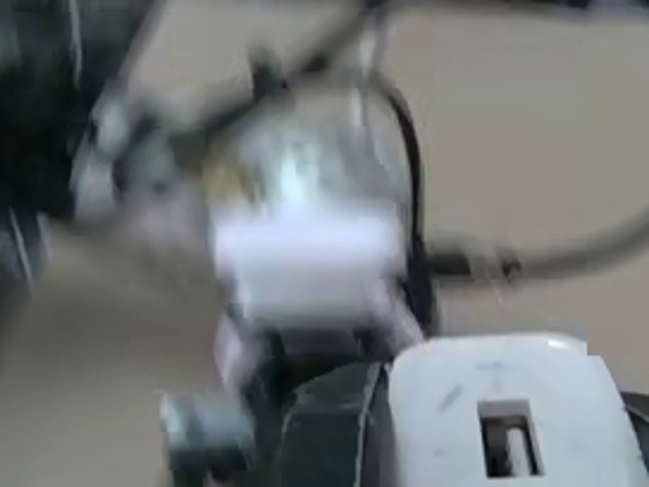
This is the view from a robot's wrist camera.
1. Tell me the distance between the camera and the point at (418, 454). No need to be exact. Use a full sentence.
The point at (418, 454) appears at a camera distance of 8 centimeters.
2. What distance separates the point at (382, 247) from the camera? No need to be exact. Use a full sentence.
The point at (382, 247) lies at roughly 24 centimeters from the camera.
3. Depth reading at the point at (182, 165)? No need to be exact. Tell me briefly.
The camera depth at the point at (182, 165) is 34 centimeters.
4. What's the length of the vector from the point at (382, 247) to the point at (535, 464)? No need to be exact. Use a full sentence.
The direct distance between the point at (382, 247) and the point at (535, 464) works out to 16 centimeters.
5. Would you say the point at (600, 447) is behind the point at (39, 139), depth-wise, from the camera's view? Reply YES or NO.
NO
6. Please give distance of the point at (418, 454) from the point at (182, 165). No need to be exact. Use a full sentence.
The point at (418, 454) and the point at (182, 165) sit about 27 centimeters from each other.
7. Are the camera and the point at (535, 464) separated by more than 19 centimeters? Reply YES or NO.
NO
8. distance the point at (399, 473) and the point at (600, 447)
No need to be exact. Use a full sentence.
The point at (600, 447) lies at a distance from the point at (399, 473) of about 2 centimeters.
